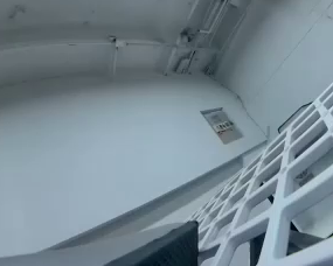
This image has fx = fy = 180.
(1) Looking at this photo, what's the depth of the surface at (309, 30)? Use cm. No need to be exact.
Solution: It's about 143 cm away.
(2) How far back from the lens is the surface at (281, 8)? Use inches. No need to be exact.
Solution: The camera is 64 in from the surface at (281, 8).
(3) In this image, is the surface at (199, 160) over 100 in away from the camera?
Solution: no
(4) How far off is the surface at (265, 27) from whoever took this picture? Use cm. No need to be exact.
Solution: 187 cm from the camera.
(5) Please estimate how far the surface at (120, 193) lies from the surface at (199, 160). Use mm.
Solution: I'd say 791 mm.
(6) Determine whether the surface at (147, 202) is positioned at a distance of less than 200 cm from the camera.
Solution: yes
